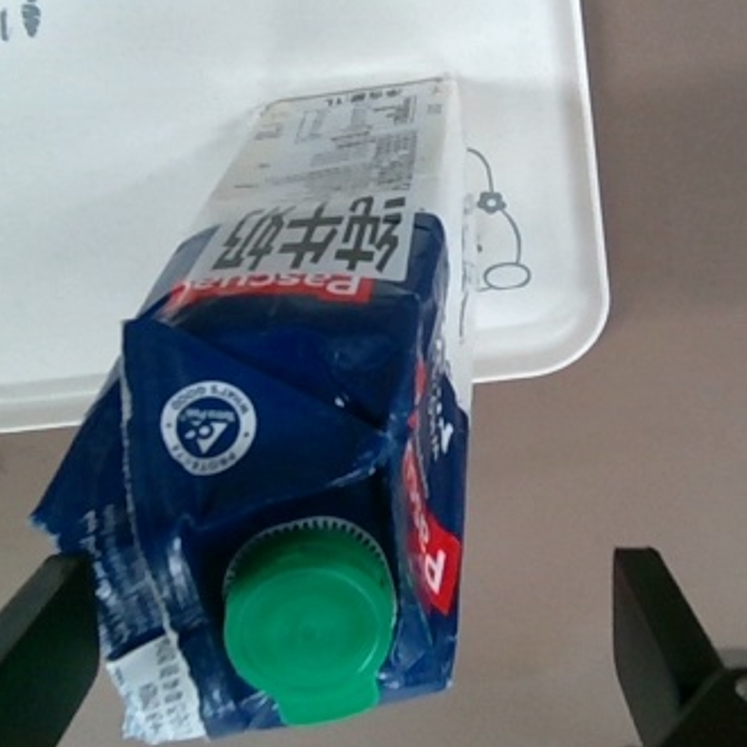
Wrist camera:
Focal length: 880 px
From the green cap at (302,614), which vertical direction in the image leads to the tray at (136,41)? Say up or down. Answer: up
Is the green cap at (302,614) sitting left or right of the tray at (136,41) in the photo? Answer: right
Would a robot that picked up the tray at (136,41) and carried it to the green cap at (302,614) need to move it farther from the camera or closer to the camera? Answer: closer
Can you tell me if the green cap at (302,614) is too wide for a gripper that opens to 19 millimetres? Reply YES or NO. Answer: YES
